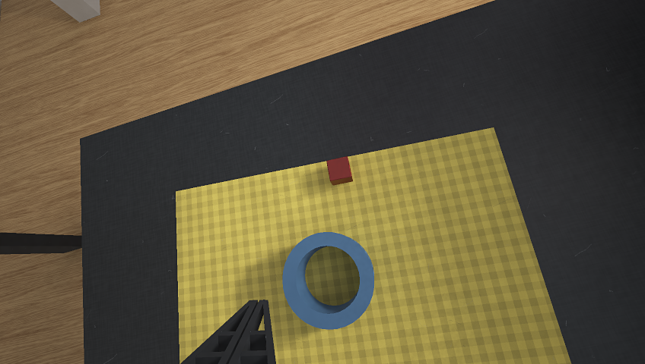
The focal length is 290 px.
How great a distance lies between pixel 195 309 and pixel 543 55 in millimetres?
603

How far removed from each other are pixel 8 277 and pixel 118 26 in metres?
1.412

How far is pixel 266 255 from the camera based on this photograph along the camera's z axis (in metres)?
0.402

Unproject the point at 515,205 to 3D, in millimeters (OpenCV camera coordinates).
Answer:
(244, 30, 360)

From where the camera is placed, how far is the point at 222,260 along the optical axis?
0.411m

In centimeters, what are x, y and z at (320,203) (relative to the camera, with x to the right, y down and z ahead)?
(-0.3, 3.1, 40.5)

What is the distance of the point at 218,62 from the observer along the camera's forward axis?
4.717 feet

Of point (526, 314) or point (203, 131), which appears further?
point (203, 131)

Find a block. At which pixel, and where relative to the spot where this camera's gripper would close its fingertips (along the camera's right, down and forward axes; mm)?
(339, 170), offset (51, -70, 252)

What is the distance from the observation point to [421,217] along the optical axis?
377mm

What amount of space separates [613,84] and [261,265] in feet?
1.724

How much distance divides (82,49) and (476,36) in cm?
206.7

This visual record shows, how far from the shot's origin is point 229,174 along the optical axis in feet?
1.446

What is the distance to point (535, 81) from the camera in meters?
0.391

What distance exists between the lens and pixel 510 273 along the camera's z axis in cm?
34.5

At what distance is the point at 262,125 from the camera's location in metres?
0.450

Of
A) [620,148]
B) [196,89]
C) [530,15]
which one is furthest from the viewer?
[196,89]

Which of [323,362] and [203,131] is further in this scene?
[203,131]
